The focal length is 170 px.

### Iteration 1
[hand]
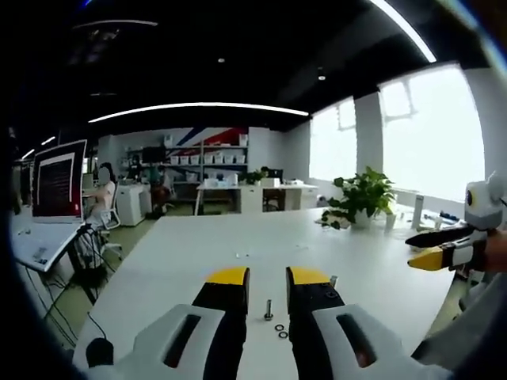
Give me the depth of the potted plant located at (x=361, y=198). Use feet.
Its depth is about 3 feet.


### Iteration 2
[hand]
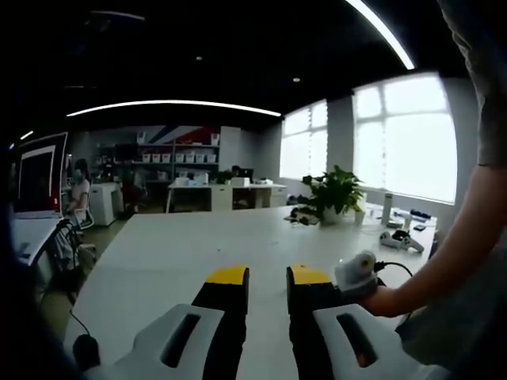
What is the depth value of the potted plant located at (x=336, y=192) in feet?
It's roughly 3 feet from the lens.

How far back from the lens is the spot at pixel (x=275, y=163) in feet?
Maybe 15 feet.

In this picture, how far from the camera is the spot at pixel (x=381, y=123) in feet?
Estimated at 7 feet.

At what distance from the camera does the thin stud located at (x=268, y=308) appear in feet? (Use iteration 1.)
1 foot from the camera.

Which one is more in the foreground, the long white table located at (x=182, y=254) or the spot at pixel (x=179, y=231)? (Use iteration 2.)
The long white table located at (x=182, y=254) is closer to the camera.

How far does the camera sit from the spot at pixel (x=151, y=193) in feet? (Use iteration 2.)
Roughly 12 feet from the viewpoint.

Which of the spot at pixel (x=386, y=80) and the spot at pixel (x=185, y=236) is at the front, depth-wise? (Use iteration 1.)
The spot at pixel (x=185, y=236) is closest.

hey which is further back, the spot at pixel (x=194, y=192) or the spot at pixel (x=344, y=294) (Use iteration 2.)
the spot at pixel (x=194, y=192)

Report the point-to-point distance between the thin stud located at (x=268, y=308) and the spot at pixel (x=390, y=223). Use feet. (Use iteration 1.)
Roughly 3 feet in a straight line.

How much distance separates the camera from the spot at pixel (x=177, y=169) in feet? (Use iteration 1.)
Somewhere near 14 feet.

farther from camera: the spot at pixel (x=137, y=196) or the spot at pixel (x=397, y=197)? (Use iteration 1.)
The spot at pixel (x=137, y=196).

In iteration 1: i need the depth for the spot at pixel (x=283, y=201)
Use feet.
About 11 feet from the camera.

